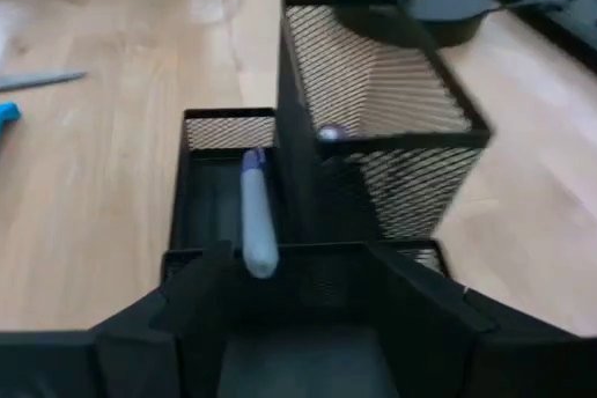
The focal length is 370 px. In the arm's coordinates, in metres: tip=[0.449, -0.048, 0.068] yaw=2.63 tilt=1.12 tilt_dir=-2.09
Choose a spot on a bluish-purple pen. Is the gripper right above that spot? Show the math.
Bluish-purple pen: pixel (256, 214)
Going straight down, the gripper lands at: (284, 347)
Offset right in the picture ≈ -0.011 m
Offset up in the picture ≈ 0.026 m
Picture right, in the arm's axes = (cos(yaw), sin(yaw)) = (cos(2.63), sin(2.63)) = (-0.872, 0.490)
Picture up, in the arm's axes = (-sin(yaw), cos(yaw)) = (-0.490, -0.872)
Move = offset right × picture right + offset up × picture up = -0.011 × (-0.872, 0.490) + 0.026 × (-0.490, -0.872) = (-0.003, -0.028) m
Target = tip + move = (0.449, -0.048) + (-0.003, -0.028) = (0.446, -0.076) m
Distance to move = √((-0.003)² + (-0.028)²) = 0.028 m
Lined up (within 0.02 m)? 0.028 ≥ 0.02, so no
